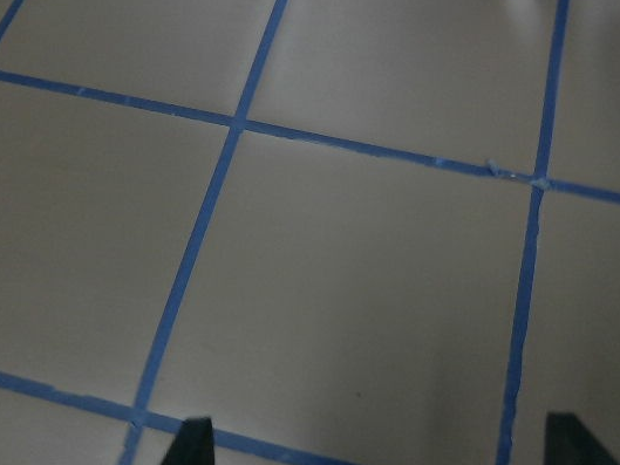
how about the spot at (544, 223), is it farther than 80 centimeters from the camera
No
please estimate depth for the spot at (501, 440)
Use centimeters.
35 centimeters
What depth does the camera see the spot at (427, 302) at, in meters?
0.39 meters
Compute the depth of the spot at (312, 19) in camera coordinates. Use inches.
19 inches
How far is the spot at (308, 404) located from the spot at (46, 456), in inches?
7 inches
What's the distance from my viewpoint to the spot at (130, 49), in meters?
0.49 meters
